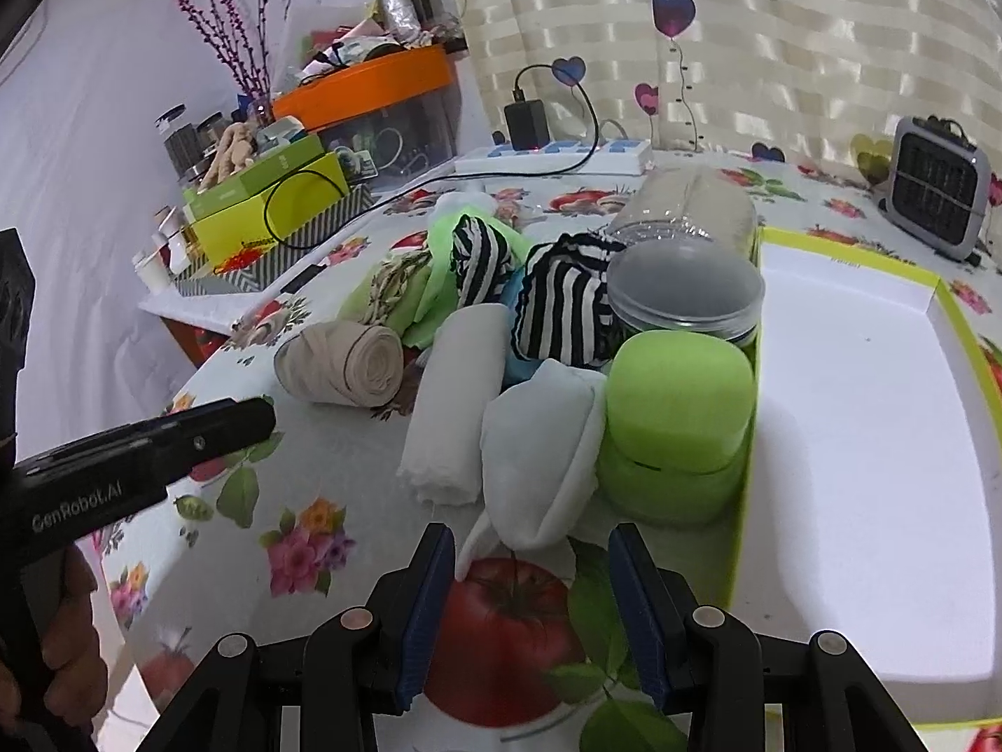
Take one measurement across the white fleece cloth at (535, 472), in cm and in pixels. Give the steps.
Physical size ≈ 6.9 cm
Opposite edges: (522, 550), (556, 360)
Apparent size = √((556 − 522)² + (550 − 360)²) = 193 px
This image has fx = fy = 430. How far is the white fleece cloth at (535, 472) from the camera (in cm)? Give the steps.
Distance = focal length × physical size / apparent size = 430 × 6.9 / 193 = 15.4 cm
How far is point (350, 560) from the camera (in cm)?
17.6
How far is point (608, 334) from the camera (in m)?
0.185
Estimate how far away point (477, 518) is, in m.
0.180
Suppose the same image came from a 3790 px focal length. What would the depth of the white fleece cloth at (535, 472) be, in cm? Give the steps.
Distance = focal length × physical size / apparent size = 3790 × 6.9 / 193 = 135.5 cm
